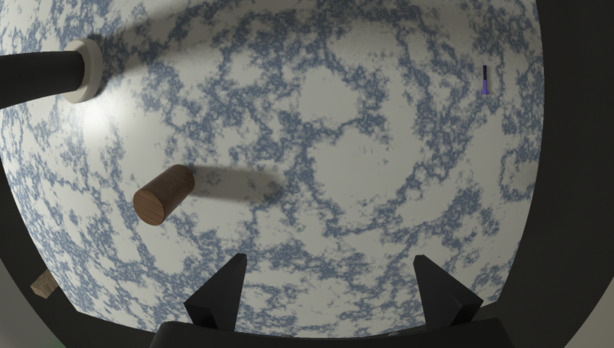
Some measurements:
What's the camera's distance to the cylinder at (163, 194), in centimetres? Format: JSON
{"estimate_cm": 21.9}
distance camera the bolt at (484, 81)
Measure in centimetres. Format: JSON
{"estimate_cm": 23.0}
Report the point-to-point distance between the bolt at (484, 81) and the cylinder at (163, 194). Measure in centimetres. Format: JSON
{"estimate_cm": 36.8}
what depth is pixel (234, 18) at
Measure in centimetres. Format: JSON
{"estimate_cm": 22.1}
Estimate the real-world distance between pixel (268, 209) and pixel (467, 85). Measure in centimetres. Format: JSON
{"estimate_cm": 27.7}
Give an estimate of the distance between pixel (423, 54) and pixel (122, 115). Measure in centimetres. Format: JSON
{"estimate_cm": 36.4}
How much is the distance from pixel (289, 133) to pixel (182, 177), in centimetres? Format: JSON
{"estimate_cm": 13.0}
